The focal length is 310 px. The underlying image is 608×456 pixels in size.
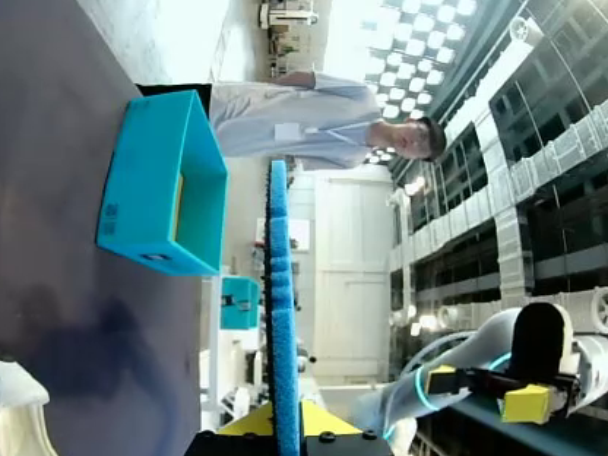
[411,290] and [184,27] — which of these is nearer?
[184,27]

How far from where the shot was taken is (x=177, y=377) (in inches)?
30.02

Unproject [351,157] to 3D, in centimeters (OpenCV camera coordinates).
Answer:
(21.8, -33.3, 140.1)

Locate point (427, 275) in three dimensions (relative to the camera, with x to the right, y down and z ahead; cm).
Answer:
(294.8, 104.5, 689.9)

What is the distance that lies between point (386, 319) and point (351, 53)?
630.7 cm

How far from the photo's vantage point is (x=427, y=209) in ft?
22.920

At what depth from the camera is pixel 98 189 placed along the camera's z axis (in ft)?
1.414

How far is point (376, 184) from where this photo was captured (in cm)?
810.3

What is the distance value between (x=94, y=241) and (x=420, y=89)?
25.198 feet

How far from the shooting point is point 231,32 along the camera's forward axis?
3971mm

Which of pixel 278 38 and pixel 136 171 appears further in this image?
pixel 278 38

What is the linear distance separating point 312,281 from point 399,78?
17.399 feet

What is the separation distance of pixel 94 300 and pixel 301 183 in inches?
297.78

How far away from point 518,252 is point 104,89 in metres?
5.178

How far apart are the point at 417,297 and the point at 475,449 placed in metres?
3.909

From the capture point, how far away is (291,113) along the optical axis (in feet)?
3.944

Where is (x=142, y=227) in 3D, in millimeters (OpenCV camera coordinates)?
(-248, -9, 433)

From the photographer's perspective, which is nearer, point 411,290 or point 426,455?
point 426,455

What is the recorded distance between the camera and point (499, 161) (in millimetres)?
4413

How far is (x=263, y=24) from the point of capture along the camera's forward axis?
18.404ft

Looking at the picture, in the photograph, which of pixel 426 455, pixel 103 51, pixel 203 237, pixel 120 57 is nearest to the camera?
pixel 103 51

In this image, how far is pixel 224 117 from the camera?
1162mm

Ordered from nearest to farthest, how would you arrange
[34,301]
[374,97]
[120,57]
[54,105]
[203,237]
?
[34,301] → [54,105] → [203,237] → [374,97] → [120,57]
